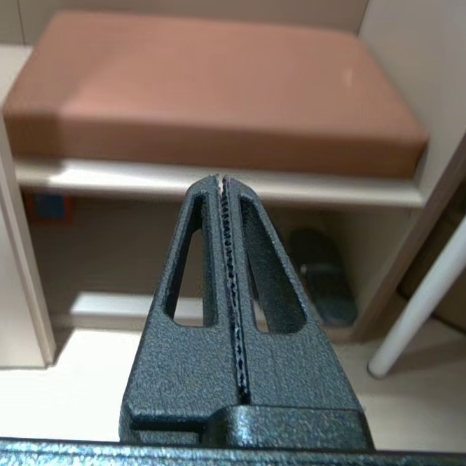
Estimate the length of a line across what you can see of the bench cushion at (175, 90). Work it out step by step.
Actual size ≈ 66.8 cm
Edges: (15, 81), (406, 105)
Size in the image = sqrt((406 - 15)^2 + (105 - 81)^2) = 392 px
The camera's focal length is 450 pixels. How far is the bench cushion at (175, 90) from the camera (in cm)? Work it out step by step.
Distance = focal length * actual size / size in the image = 450 * 66.8 / 392 = 76.7 cm
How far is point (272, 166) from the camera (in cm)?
74.6
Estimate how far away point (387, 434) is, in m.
0.87
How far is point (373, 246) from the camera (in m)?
0.89
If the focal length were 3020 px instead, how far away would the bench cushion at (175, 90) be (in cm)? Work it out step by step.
Distance = focal length * actual size / size in the image = 3020 * 66.8 / 392 = 514.6 cm
